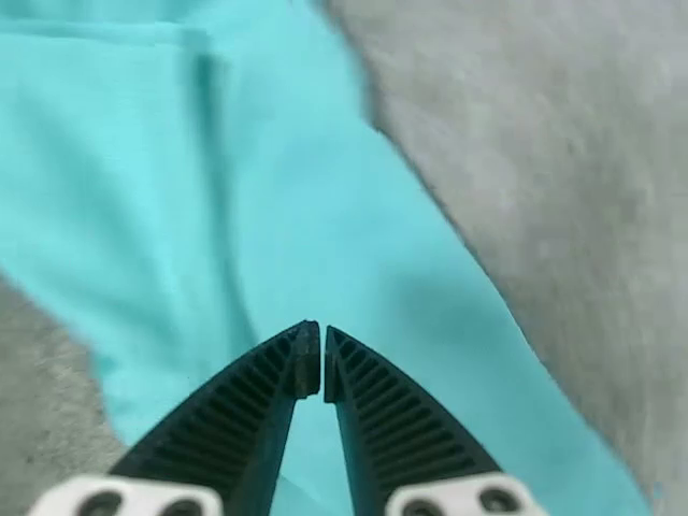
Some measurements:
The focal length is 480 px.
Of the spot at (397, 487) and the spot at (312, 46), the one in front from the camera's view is the spot at (397, 487).
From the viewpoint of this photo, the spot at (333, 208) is 6.7 inches away.
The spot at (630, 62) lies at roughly 6.6 inches from the camera.
